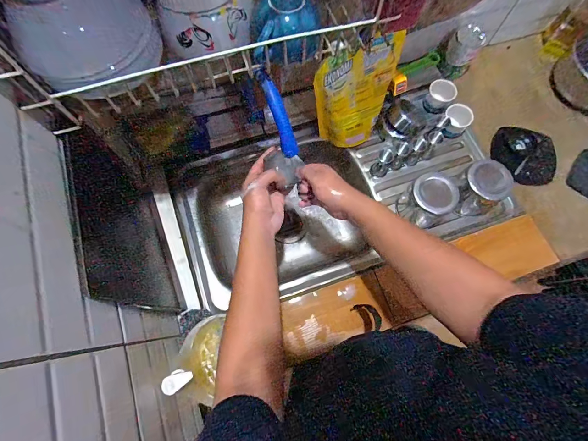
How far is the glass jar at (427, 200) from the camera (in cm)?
65.5
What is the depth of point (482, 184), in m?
0.631
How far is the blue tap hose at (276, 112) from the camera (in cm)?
44.3
